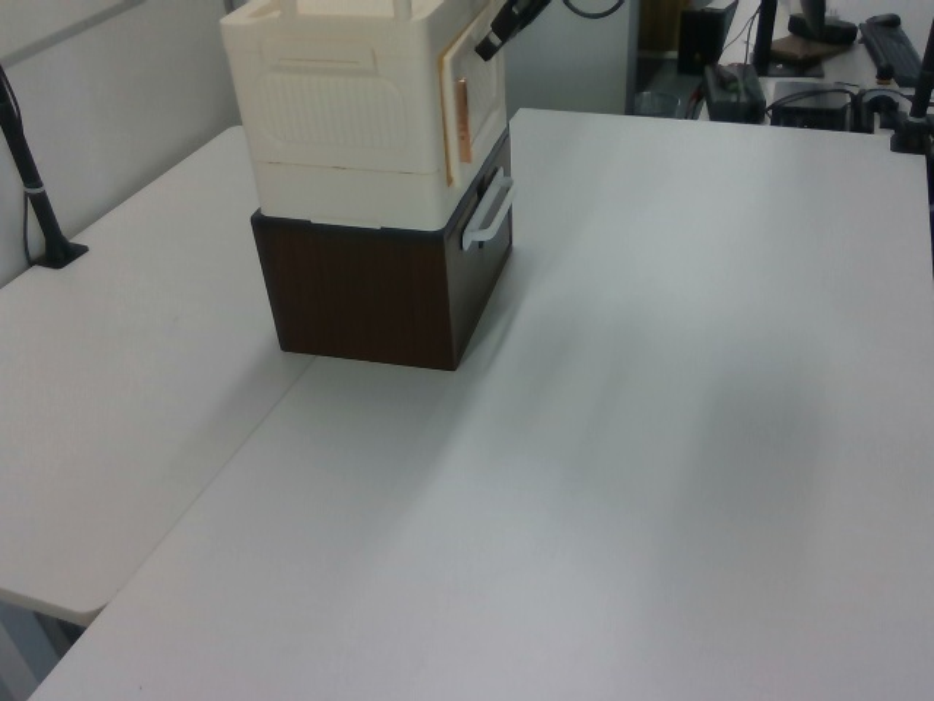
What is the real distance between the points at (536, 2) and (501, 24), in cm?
5.5
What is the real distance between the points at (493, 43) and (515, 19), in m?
0.072
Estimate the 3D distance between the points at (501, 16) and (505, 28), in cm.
2.6
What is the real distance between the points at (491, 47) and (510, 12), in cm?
7.8
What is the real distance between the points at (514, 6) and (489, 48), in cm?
8.7
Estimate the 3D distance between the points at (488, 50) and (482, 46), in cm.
0.9
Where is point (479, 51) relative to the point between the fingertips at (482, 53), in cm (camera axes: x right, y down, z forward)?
-0.4, 0.1, -0.7
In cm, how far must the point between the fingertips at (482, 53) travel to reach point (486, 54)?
1.7
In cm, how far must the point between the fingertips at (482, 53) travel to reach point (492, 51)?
1.8
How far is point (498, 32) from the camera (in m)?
1.070
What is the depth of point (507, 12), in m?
1.018
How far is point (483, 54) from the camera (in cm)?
109.9
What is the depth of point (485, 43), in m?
1.089
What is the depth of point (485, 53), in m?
1.096
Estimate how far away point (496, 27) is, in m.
1.057
